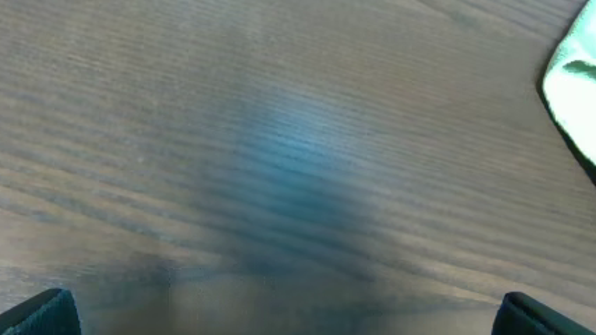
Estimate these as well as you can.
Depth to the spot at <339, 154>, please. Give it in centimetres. 22.6 cm
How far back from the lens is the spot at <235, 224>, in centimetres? 19.6 cm
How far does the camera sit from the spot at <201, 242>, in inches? 7.4 in
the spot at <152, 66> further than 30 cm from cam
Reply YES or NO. NO
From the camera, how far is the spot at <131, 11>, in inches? 9.1 in
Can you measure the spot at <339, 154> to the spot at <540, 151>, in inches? 4.9 in
